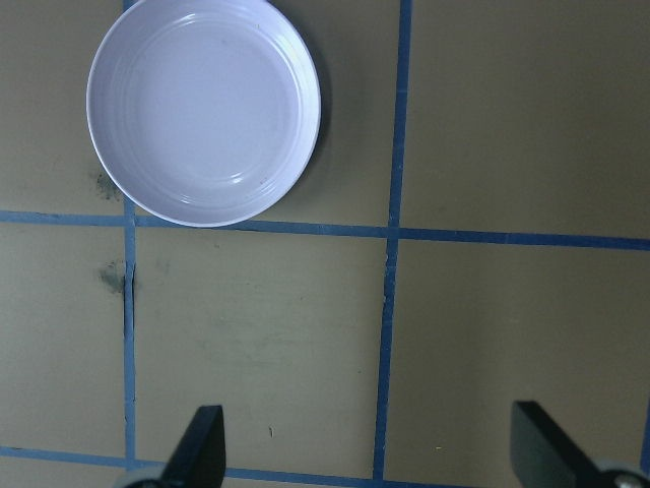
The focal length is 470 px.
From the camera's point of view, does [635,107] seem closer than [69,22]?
Yes

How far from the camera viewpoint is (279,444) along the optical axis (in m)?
0.45

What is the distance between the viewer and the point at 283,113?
40.8 centimetres

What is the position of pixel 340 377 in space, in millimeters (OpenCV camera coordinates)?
(9, 126, 433)

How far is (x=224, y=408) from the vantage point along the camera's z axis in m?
0.45

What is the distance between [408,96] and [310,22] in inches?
4.12

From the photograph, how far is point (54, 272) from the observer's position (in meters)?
0.44

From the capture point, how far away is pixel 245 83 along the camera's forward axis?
0.41 meters

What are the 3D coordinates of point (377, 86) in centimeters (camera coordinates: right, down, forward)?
(4.0, -13.2, 40.2)

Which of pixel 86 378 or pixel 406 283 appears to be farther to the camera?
pixel 86 378

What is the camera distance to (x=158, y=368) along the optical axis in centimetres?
44.5

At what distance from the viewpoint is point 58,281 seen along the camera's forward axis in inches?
17.45

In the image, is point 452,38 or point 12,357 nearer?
point 452,38

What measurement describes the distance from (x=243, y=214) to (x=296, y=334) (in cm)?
12.2

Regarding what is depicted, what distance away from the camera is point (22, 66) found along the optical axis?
16.65 inches

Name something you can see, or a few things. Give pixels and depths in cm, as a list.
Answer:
- lavender plate (203, 106): 41.2 cm

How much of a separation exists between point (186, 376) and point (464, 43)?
1.275ft

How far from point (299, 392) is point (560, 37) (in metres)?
0.38
